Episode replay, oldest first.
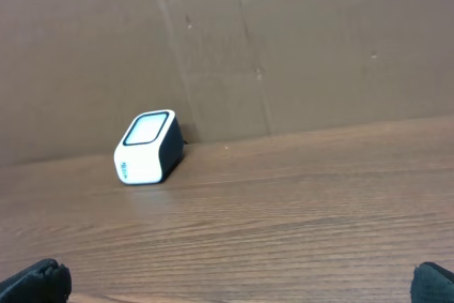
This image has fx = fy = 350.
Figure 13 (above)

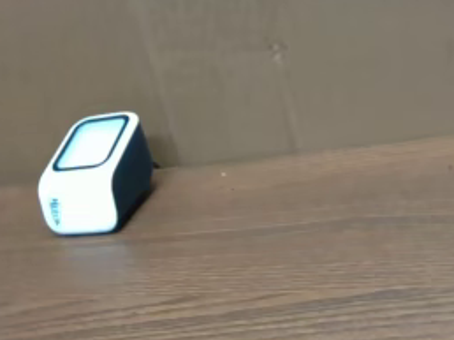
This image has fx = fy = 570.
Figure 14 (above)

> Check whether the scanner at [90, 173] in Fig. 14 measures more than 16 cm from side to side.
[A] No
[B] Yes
A
